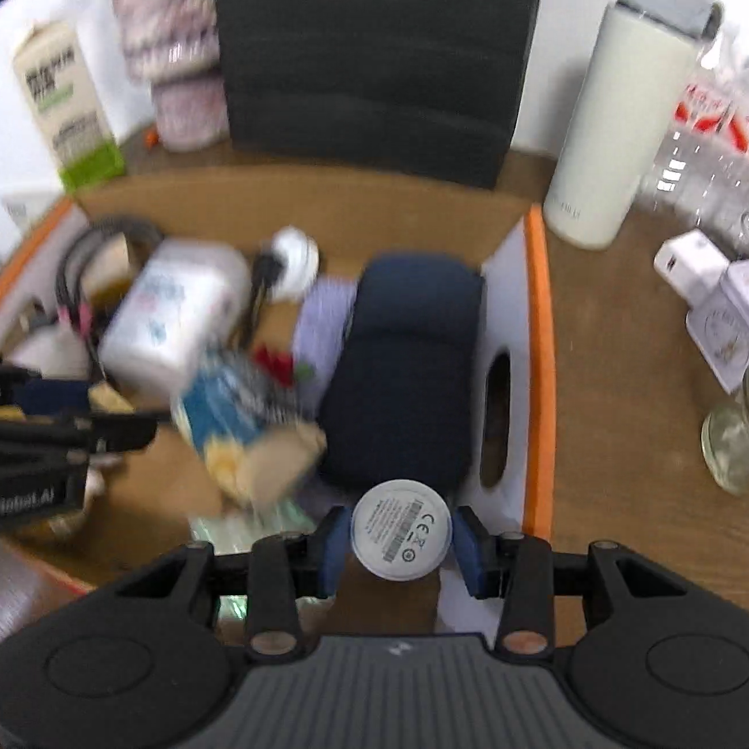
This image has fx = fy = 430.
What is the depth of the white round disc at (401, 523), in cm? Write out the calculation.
True size ≈ 3.4 cm
Edges: (401, 480), (401, 581)
Size in the image = 581 − 480 = 101 px
Distance from the camera = focal length × true size / size in the image = 430 × 3.4 / 101 = 14.5 cm
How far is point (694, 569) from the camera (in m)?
0.19
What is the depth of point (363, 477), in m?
0.18
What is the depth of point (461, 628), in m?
0.15
